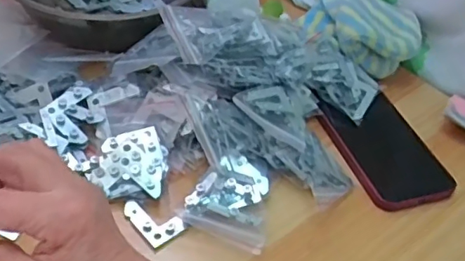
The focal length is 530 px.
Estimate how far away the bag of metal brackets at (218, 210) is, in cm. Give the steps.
Edge pixels: (184, 198), (266, 235)
True size ~ 6.9 cm
Apparent size = sqrt((266 - 184)**2 + (235 - 198)**2) = 90 px
Distance = focal length * true size / apparent size = 530 * 6.9 / 90 = 40.6 cm
